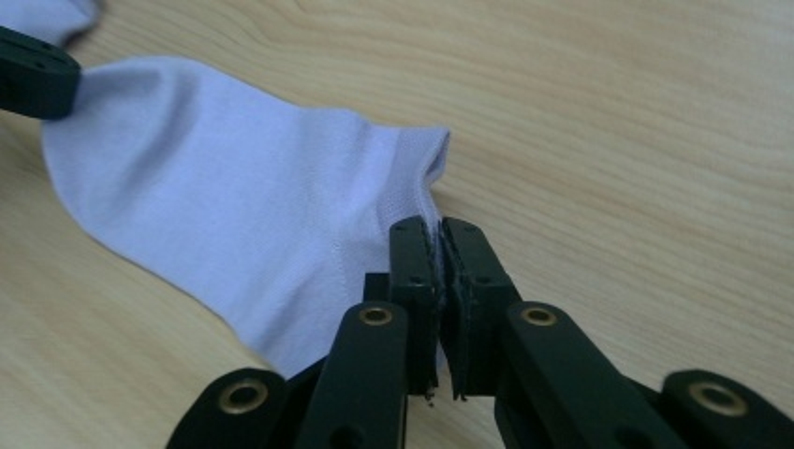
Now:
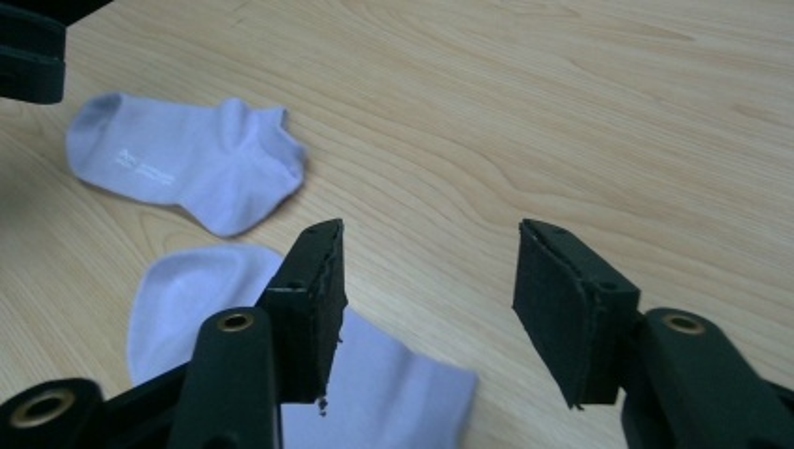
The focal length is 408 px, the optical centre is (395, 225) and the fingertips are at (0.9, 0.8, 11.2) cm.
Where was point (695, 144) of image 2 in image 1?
out of view
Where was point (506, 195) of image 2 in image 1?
[293, 18]
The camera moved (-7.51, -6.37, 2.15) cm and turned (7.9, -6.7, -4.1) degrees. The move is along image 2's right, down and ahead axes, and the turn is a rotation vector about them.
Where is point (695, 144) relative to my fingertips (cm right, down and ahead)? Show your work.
Same point in image 1: out of view, so can't triangulate
Estimated depth ~ 20.1 cm
Right of the camera ~ 15.0 cm
Down from the camera ~ -4.0 cm
Offset = (right, down, depth) - fingertips = (15.0, -4.0, 20.1) - (0.9, 0.8, 11.2) = (14.1, -4.8, 8.9) cm
Between the fingers? no
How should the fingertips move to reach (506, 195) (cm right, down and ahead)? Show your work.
Same point in image 1: (293, 18)
Lens distortion: small
Corrected for the turn = (293, 18) rotated by (-7.9, 6.7, 4.1) degrees = (359, 83)
Disparity in x = 359 - 506 = -147 px
Pixels from centre = 359 - 395 = -36 px
Depth = (focal length * move right - pixels from centre * move ahead) / disparity = (408 * (-7.51) - (-36) * 2.15) / (-147) = (-3064.08 - (-77.4)) / (-147) = -2986.68 / (-147) = 20.3 cm
Right of the camera = (x - centre x) * depth / focal length = (506 - 395) * 20.3 / 408 = 5.5 cm
Down from the camera = (y - centre y) * depth / focal length = (195 - 225) * 20.3 / 408 = -1.5 cm
Offset = (right, down, depth) - fingertips = (5.5, -1.5, 20.3) - (0.9, 0.8, 11.2) = (4.6, -2.3, 9.1) cm
Between the fingers? no
